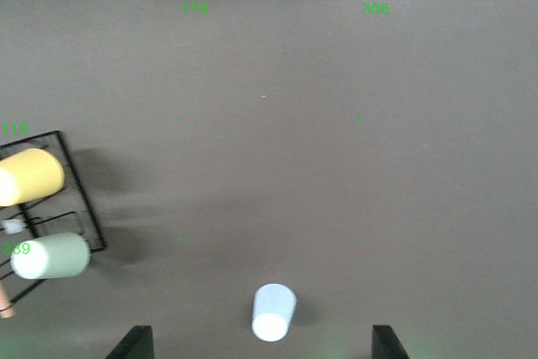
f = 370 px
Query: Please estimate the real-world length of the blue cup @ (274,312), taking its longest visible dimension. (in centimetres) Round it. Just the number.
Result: 11
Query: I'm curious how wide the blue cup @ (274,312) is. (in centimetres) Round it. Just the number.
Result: 7
